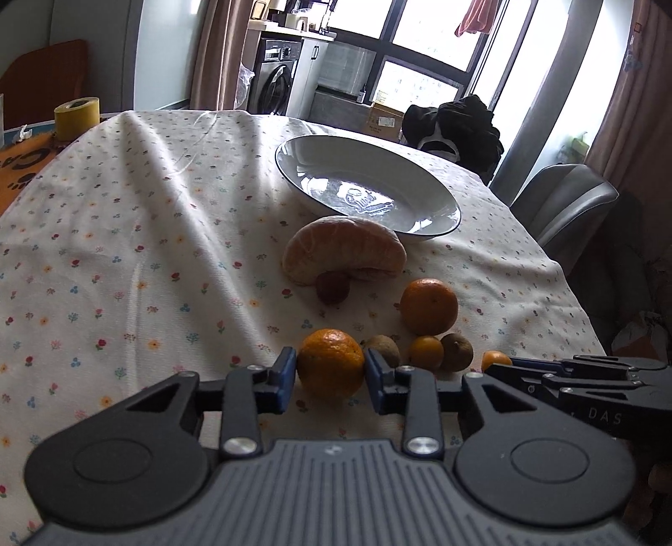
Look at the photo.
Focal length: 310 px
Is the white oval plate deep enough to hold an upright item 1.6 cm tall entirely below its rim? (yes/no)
yes
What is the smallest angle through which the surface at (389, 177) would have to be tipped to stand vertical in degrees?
61 degrees
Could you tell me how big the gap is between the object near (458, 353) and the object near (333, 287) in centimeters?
7.5 cm
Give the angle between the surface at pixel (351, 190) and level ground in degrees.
2 degrees
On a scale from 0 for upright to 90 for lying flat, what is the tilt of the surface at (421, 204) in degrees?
56 degrees
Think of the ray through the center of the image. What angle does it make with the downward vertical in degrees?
48 degrees
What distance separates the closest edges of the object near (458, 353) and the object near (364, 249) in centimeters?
5.9 cm
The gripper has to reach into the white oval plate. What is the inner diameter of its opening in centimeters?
19.8 cm
